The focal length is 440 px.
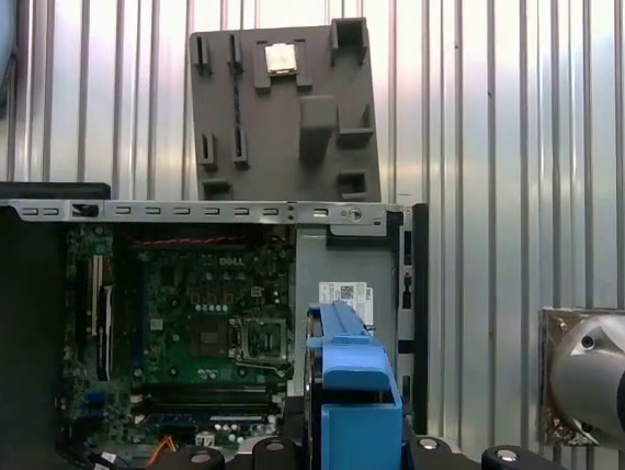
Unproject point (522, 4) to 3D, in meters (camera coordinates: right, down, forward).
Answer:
(0.258, -0.282, 0.535)

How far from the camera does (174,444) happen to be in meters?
0.449

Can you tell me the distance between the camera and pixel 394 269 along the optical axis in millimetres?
343

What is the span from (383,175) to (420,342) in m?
0.237

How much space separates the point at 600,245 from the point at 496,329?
0.164 m

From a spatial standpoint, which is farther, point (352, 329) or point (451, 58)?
point (451, 58)

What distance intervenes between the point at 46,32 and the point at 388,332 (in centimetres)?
51.2

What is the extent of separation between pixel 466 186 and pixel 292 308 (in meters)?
0.250

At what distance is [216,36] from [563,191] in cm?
44.7

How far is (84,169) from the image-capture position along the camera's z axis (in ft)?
1.642

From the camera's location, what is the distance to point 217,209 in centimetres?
32.8

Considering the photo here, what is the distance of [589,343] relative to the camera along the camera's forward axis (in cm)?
47.0

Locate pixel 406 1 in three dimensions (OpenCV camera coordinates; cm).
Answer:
(11.3, -28.0, 52.8)

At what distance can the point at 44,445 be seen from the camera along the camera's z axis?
1.399 feet

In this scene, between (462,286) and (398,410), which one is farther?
(462,286)

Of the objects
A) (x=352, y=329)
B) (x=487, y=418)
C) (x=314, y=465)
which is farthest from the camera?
(x=487, y=418)

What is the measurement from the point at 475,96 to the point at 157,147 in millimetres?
380

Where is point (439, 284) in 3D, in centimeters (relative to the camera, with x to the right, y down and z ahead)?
(14.9, 5.9, 50.8)

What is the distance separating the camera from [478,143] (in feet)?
1.705

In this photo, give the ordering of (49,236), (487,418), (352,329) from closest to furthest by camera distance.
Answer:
(352,329), (49,236), (487,418)

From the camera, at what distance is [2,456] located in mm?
349

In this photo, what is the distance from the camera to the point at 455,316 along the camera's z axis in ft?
1.660

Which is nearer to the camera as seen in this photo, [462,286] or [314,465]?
[314,465]
